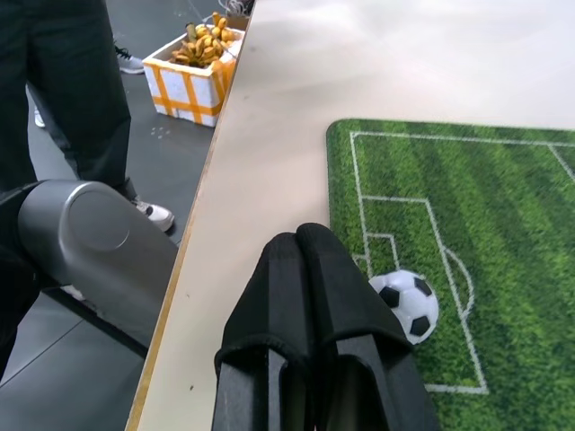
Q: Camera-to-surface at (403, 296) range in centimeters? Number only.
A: 9.9
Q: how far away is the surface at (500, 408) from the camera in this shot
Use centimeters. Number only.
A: 10.0
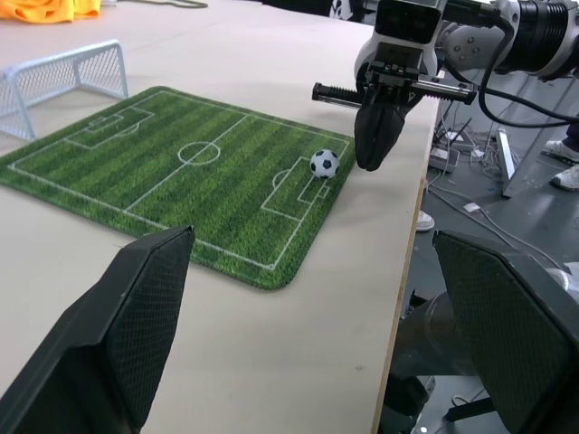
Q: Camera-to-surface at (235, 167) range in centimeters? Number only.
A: 27.5
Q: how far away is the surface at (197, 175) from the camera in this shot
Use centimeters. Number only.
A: 26.2
